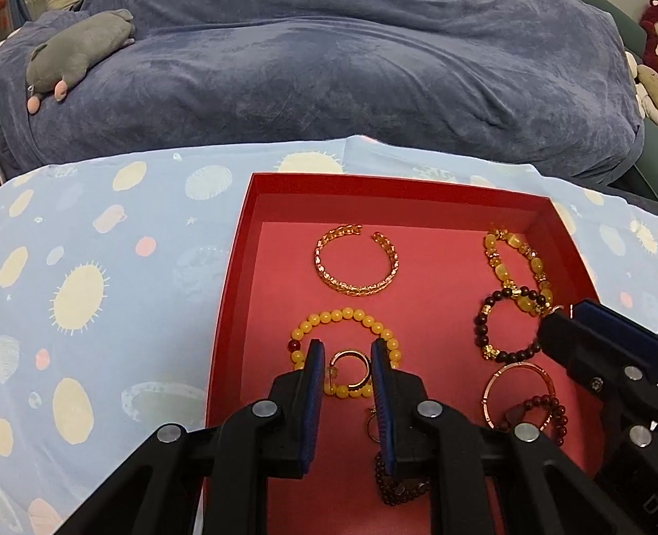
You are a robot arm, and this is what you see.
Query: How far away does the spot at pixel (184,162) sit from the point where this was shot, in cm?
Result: 29.2 centimeters
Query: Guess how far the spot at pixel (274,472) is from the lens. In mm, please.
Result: 61 millimeters
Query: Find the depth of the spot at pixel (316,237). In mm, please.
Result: 238 millimeters
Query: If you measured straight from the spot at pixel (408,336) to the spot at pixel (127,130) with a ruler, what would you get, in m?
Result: 0.786 meters
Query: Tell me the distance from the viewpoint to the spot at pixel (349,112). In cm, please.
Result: 64.9 centimeters
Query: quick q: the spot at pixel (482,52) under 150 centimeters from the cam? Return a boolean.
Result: True
